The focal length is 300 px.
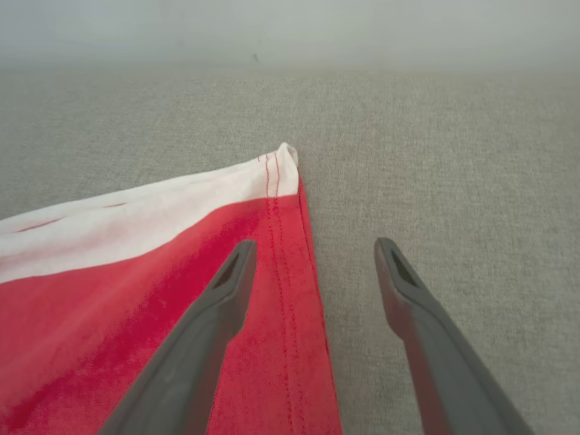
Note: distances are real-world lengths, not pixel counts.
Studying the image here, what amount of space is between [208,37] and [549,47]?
0.381 metres

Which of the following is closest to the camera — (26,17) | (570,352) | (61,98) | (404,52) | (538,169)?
(570,352)

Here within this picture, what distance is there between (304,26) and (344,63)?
6.1 centimetres

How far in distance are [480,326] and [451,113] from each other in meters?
0.138

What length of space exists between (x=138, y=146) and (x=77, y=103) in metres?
0.093

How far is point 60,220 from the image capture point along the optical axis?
0.191m

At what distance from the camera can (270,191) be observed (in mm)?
178

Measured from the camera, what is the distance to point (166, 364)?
65 mm

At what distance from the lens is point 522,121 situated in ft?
0.574

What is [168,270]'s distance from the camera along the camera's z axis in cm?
16.2

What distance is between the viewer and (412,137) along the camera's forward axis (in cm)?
18.3

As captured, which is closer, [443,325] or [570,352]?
[443,325]

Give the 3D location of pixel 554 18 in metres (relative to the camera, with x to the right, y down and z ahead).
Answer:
(0.257, -0.197, 0.260)

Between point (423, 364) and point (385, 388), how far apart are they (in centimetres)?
7.7

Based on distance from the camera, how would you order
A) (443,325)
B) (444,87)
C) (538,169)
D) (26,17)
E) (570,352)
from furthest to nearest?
(26,17), (444,87), (538,169), (570,352), (443,325)

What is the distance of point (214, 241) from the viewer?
0.551ft

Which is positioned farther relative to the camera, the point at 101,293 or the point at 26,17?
the point at 26,17

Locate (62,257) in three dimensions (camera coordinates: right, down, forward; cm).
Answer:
(-13.0, 2.3, 18.0)

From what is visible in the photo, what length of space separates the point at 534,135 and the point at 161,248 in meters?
0.235

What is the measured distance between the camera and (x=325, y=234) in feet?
0.536

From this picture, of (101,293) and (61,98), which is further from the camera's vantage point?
(61,98)

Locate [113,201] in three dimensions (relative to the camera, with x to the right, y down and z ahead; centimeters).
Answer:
(-11.0, -1.0, 19.9)

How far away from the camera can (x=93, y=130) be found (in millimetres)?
247
